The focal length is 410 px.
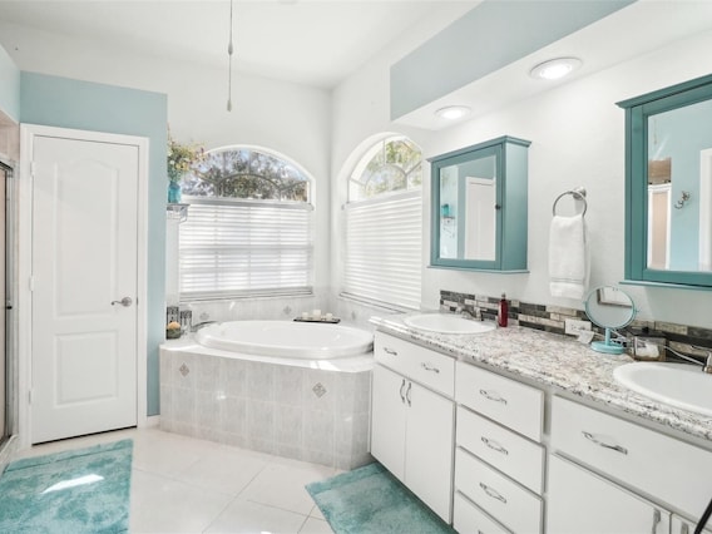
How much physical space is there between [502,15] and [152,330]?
2963 mm

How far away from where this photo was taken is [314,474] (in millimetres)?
2439

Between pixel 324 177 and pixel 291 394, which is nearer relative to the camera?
pixel 291 394

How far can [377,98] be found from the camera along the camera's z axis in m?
3.46

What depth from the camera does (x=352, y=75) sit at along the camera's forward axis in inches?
149

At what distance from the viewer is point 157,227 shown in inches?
118

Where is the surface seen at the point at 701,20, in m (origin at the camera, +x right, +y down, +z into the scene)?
(1.24, -0.89, 1.52)

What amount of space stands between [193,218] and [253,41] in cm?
158

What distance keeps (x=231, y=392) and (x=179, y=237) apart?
160 cm

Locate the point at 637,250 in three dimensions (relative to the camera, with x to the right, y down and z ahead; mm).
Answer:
(1093, -66, 1627)

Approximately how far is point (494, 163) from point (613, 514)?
1.66 meters

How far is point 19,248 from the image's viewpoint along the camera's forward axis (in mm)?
2600

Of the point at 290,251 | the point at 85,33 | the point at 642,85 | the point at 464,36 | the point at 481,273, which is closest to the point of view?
the point at 642,85

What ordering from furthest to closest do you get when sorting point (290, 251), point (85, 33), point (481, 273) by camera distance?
1. point (290, 251)
2. point (85, 33)
3. point (481, 273)

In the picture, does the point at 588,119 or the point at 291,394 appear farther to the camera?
the point at 291,394

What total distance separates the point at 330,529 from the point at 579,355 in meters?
1.40

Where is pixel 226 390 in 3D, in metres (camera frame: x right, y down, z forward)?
(-0.90, 0.85, 2.78)

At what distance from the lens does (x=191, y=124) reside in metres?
3.57

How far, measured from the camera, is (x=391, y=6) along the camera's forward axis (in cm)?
279

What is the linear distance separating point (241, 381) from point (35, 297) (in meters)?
1.49

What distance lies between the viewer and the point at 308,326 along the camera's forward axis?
12.2 feet

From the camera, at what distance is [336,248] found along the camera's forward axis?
13.7 feet

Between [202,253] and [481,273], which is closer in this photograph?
[481,273]
